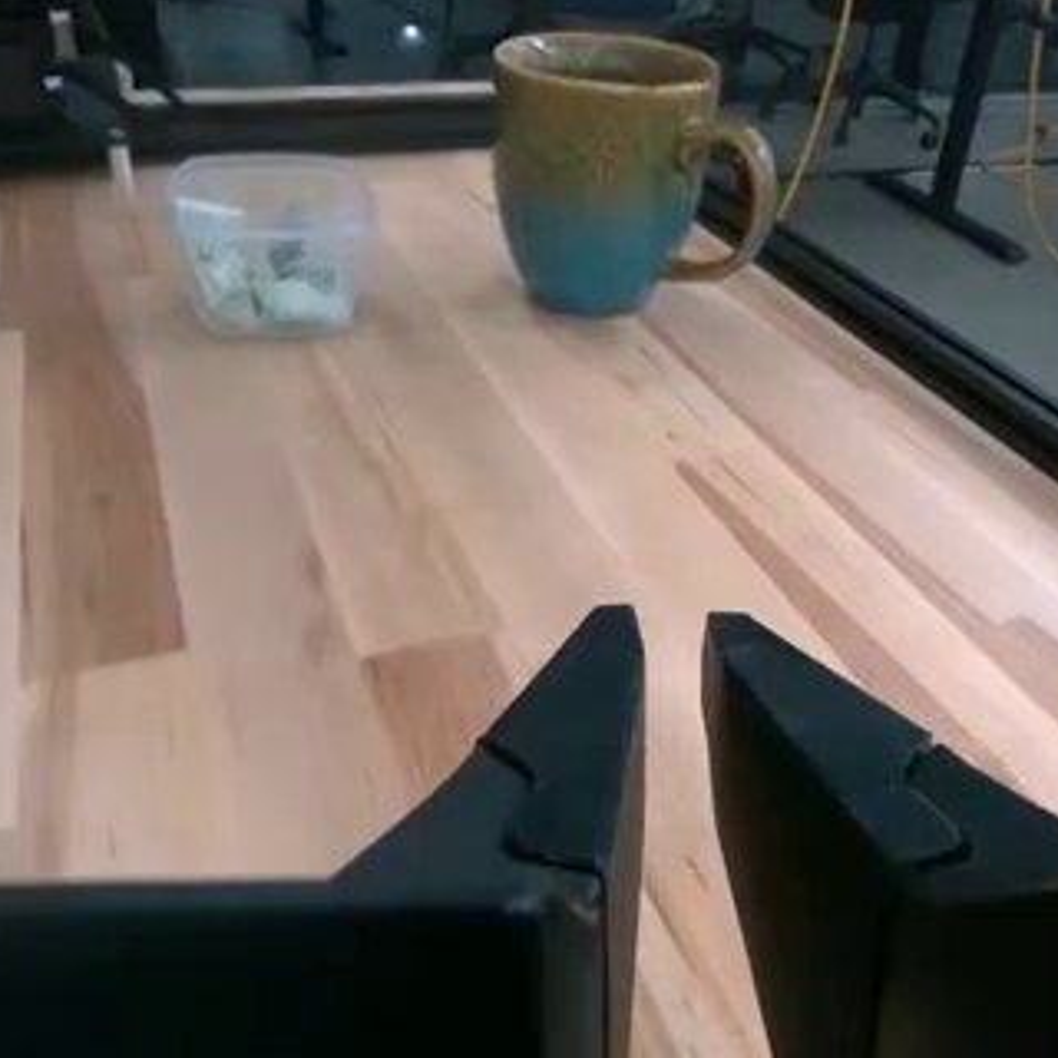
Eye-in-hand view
Someone told to hand over the left one of the packets @ (285, 272) and the brown mug, as seen in this photo, gives the packets @ (285, 272). Was that wrong?
=> no
Counting items across the picture from one side, which side, right or left, should you count from for the packets @ (285, 272) to be counted before the brown mug?
=> left
